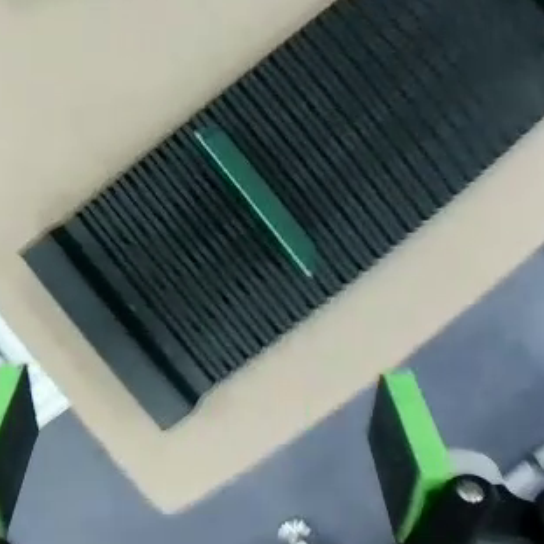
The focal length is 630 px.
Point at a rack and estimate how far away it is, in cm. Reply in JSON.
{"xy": [334, 158], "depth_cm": 46.7}
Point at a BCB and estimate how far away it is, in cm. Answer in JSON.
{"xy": [256, 198], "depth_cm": 44.7}
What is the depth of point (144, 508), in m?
1.448
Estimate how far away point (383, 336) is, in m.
0.489
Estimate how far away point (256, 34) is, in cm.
48.7
